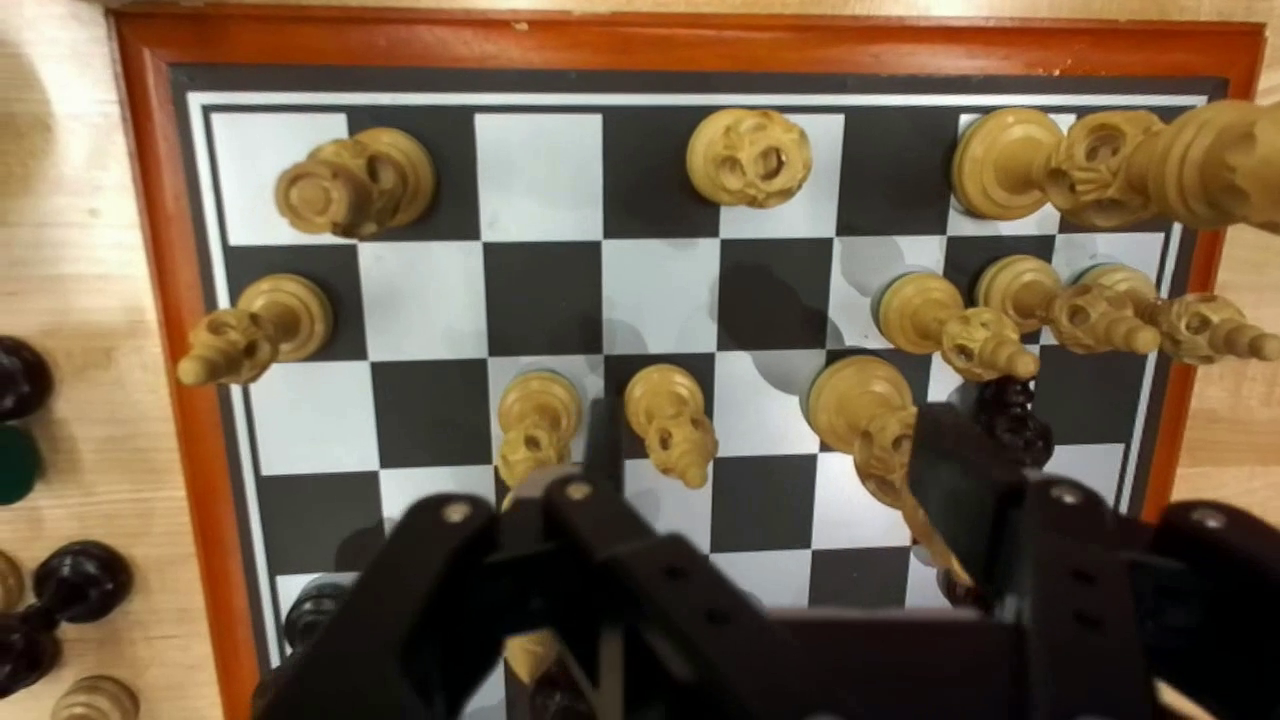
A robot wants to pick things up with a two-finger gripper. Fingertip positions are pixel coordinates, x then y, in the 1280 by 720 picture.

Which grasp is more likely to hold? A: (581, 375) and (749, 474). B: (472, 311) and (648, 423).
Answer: A

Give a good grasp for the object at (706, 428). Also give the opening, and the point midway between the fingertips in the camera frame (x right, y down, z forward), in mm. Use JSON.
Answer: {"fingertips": [[609, 440], [736, 396]], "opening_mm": 43, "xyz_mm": [10, 19, 235]}

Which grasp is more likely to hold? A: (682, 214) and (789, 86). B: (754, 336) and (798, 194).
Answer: A

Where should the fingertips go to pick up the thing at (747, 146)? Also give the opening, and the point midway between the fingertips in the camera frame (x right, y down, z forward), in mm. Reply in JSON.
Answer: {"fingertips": [[739, 242], [748, 76]], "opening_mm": 46, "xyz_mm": [30, -58, 213]}

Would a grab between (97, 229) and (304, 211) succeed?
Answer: No

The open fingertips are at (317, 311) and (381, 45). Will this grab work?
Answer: Yes

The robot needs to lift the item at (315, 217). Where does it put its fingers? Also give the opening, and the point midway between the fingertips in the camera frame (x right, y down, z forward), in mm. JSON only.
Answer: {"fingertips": [[338, 91], [381, 276]], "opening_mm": 47, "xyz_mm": [-72, -45, 188]}

